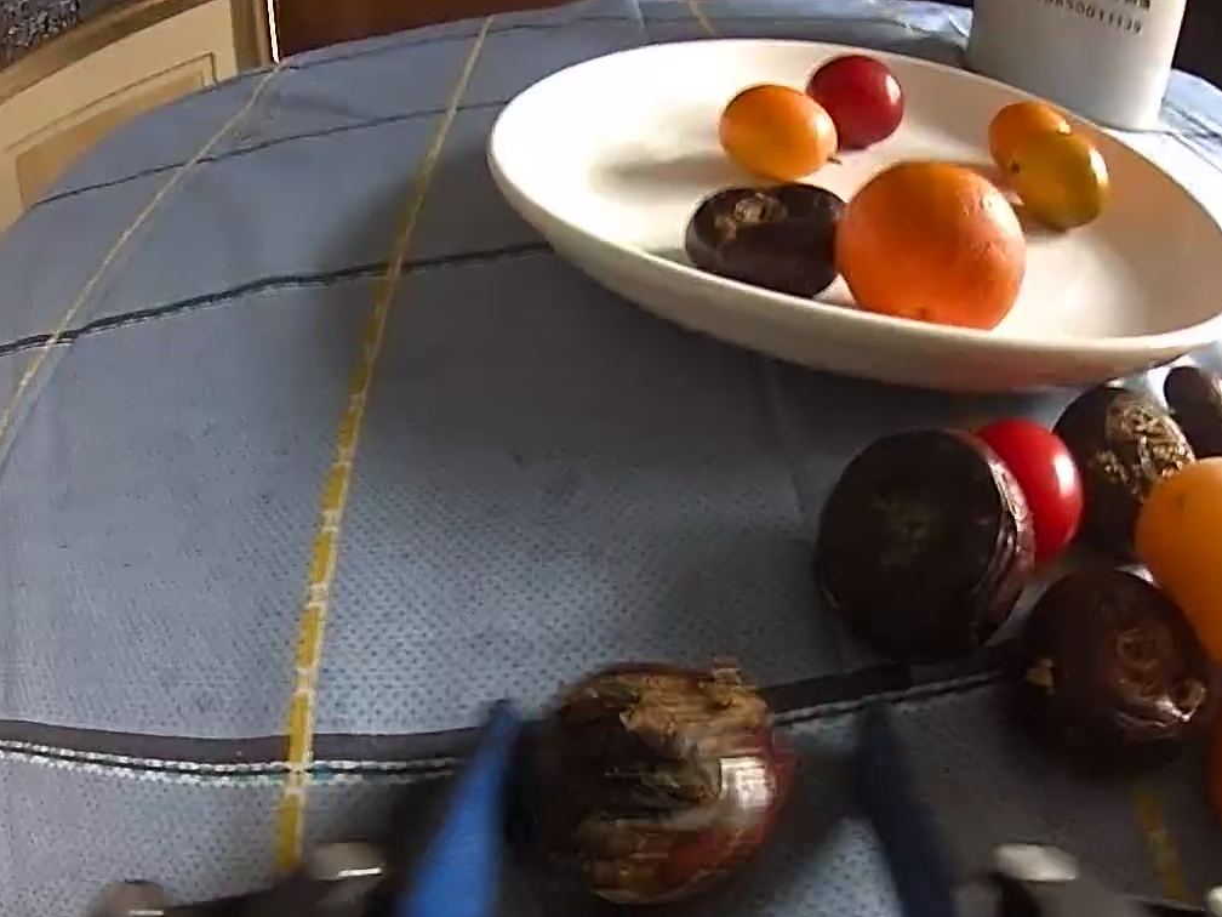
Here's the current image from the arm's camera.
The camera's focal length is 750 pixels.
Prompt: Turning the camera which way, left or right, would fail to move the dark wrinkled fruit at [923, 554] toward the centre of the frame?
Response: left

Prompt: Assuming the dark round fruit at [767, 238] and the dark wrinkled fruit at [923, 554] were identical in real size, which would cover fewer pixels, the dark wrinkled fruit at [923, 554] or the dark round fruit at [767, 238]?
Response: the dark round fruit

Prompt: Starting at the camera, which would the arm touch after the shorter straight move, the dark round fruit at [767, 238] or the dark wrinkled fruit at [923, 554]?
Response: the dark wrinkled fruit

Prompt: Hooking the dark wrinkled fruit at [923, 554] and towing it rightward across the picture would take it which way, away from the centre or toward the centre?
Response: away from the centre

